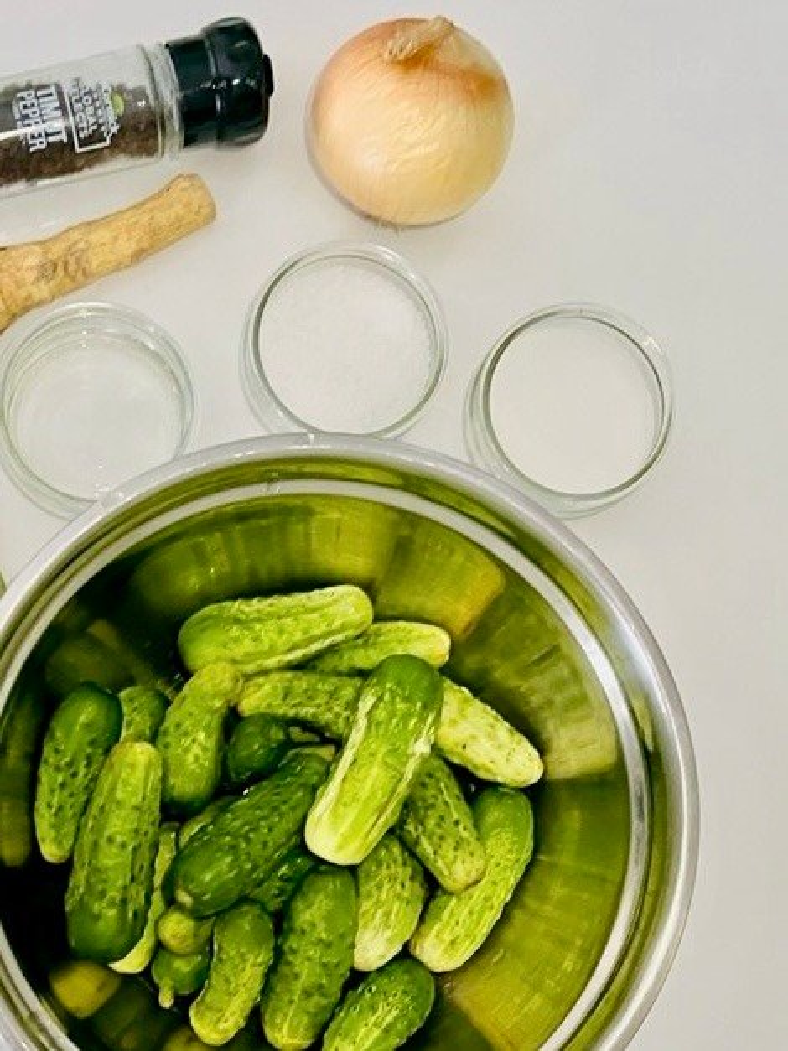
The estimated depth of the glass bowl rim at (498, 455) from the camera is 31.9 inches.
The estimated depth of the black grinder cap from the camera is 31.0 inches.
Looking through the camera, the small round glass dish at (570, 408) is about 33.0 inches away.
The estimated depth of the yellow onion from the camera is 30.7 inches.
